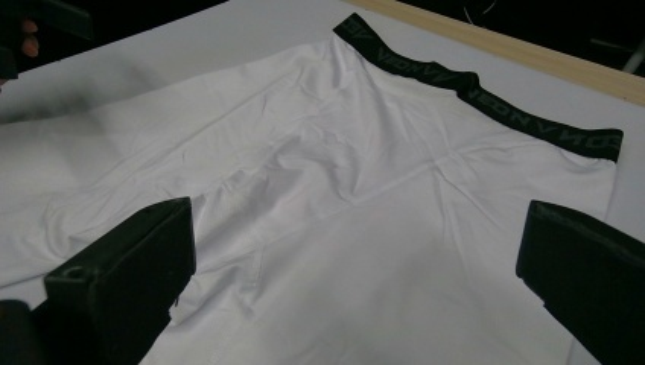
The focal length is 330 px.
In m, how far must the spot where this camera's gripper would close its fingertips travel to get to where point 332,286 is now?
0.109

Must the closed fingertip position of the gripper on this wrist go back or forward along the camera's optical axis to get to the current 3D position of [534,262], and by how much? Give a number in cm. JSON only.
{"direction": "back", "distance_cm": 3.1}

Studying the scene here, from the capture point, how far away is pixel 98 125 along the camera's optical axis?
33.4 cm

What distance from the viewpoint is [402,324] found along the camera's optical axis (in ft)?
0.615

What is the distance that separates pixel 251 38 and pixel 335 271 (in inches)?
14.08

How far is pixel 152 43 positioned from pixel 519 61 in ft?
1.580

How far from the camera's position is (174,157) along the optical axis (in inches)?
11.48

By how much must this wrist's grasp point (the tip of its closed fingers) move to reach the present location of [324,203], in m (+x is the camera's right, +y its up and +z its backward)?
(-0.007, -0.009, -0.135)

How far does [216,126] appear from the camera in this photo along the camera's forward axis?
31.6 cm

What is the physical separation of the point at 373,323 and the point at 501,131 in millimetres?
201

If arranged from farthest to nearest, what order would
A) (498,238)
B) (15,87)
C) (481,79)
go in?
(15,87) > (481,79) > (498,238)

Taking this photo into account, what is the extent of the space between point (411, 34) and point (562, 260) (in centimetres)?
40.9

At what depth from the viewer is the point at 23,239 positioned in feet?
0.802

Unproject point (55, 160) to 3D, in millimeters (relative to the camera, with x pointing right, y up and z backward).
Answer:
(-246, 20, -303)

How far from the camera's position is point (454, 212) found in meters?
0.234

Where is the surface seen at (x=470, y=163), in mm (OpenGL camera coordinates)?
(118, 15, -262)

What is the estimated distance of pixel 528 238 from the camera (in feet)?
0.270

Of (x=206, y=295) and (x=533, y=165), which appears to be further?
(x=533, y=165)

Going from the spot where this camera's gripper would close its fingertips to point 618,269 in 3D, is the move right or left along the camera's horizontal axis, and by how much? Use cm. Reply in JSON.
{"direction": "right", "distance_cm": 4.8}

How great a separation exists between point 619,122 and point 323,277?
0.965ft

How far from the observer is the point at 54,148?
31.4 centimetres

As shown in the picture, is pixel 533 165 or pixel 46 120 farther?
pixel 46 120

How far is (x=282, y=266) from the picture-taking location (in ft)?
0.706

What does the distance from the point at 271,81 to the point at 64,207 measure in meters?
0.225

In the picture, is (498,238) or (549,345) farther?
(498,238)

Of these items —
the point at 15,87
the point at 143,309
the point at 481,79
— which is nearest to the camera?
the point at 143,309

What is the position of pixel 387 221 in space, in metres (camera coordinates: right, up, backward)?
(0.046, -0.028, -0.234)
